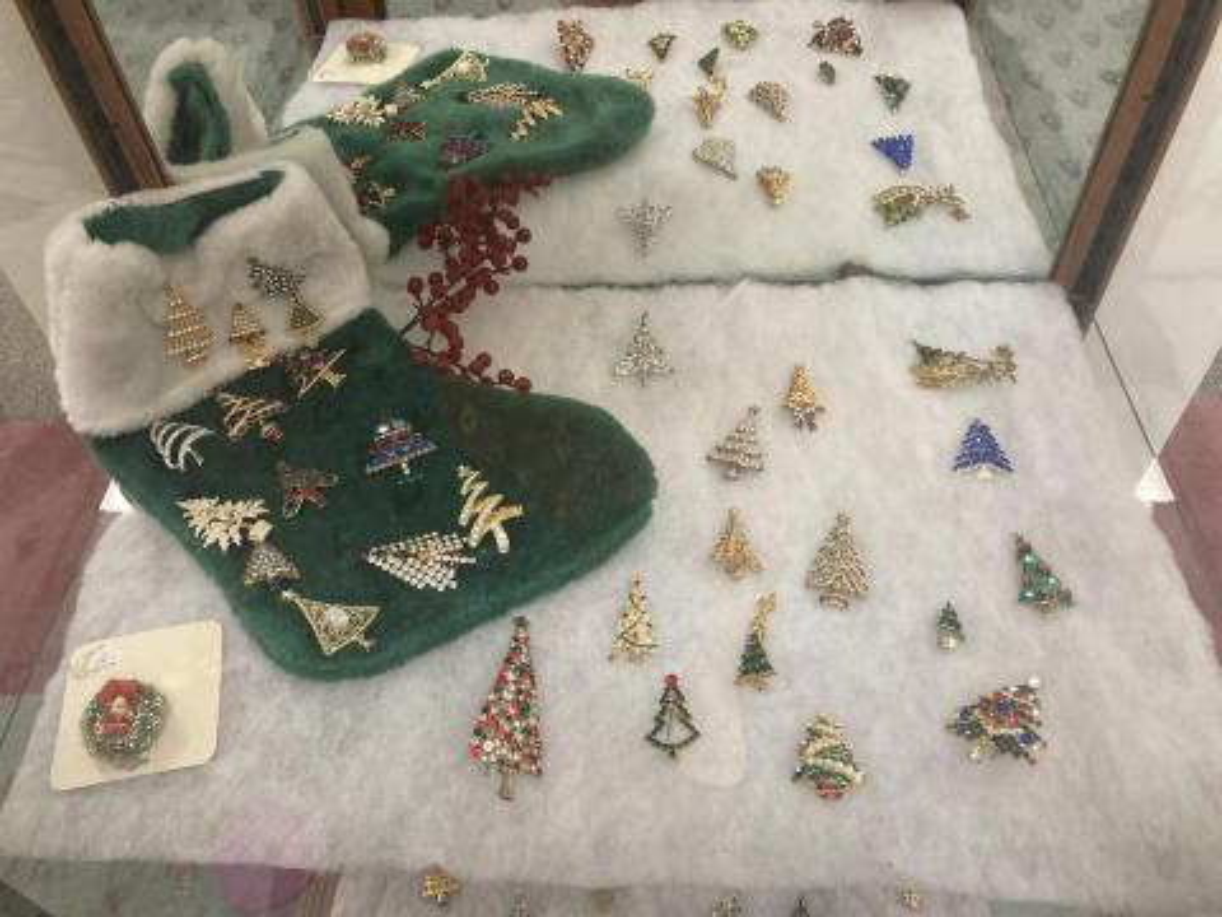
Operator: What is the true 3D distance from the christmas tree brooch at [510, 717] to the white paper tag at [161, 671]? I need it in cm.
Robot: Around 16.0 centimeters, point to point.
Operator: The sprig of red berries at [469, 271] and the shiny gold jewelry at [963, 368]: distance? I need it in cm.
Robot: About 26.0 centimeters.
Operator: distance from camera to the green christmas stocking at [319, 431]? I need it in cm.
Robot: It's about 76.8 centimeters away.
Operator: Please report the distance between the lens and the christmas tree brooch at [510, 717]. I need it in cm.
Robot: 70.0 centimeters, roughly.
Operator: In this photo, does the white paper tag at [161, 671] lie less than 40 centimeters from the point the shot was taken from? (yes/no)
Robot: no
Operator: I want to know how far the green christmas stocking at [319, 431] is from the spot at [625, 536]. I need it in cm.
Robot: Somewhere around 15.6 centimeters.
